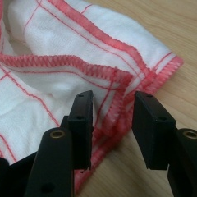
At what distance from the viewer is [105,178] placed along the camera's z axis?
110mm

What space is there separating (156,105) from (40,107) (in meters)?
0.074

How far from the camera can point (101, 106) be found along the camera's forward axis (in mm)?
100

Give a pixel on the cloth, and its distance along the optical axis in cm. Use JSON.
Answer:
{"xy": [86, 37], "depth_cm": 12.2}

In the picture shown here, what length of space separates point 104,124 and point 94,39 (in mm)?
58

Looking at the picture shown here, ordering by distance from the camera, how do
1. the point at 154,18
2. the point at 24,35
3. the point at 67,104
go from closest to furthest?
the point at 67,104, the point at 24,35, the point at 154,18

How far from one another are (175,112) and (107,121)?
60 mm

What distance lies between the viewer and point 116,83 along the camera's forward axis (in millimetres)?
93

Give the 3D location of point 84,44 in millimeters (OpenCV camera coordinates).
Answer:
(-10, -36, 120)

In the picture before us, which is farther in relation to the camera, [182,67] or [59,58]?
[182,67]

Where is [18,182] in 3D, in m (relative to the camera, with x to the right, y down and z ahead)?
(-0.028, 0.029, 0.060)

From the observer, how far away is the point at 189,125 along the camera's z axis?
0.127 m

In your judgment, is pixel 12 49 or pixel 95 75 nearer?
pixel 95 75

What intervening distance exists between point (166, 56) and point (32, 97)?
9.4cm

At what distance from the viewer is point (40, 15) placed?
0.135 meters

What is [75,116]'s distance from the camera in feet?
0.242

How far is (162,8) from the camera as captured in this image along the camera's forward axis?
19.4 cm

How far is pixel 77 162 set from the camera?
0.075 m
